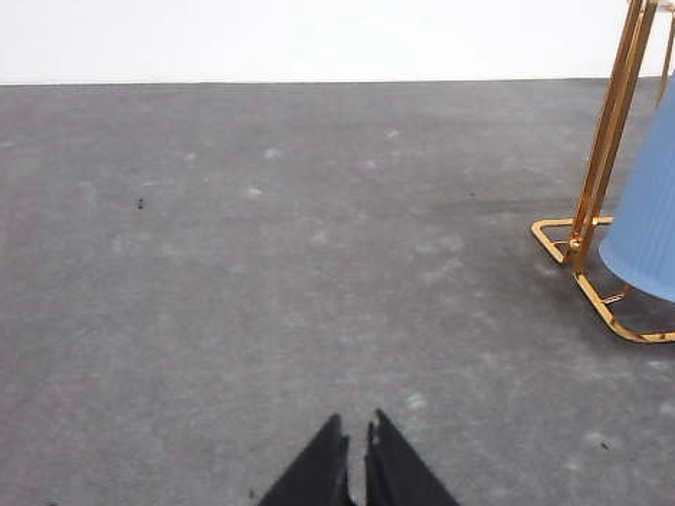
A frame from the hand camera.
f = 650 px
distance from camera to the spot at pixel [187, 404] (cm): 28.8
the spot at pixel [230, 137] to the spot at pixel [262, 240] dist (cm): 18.2
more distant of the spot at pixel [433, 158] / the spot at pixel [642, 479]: spot at pixel [433, 158]
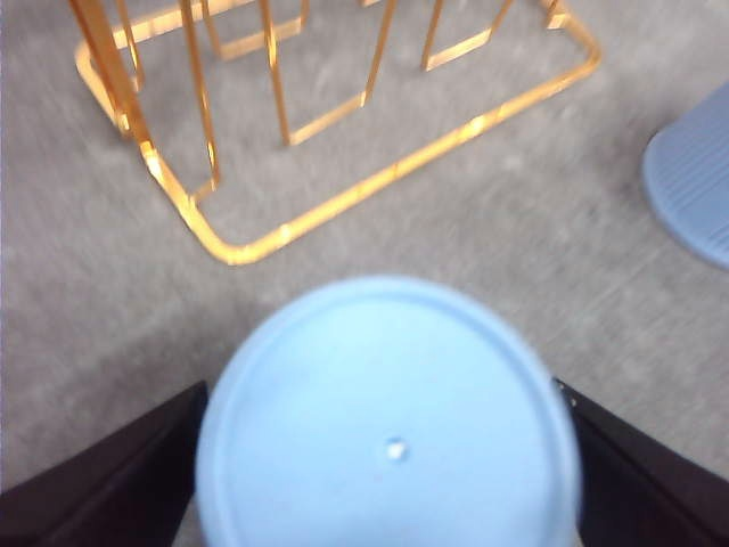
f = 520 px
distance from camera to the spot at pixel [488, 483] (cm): 7.8
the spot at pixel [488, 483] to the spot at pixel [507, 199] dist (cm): 17.1
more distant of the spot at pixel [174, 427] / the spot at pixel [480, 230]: spot at pixel [480, 230]
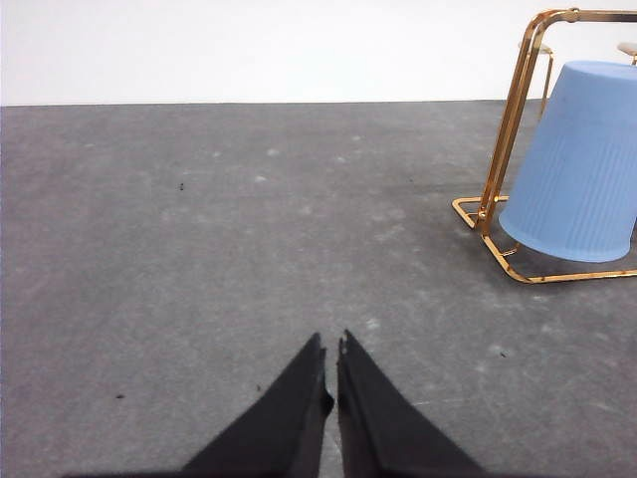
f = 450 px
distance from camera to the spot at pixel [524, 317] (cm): 30.5
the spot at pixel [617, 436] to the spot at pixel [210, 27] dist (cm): 63.5
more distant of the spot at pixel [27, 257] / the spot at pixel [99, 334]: spot at pixel [27, 257]
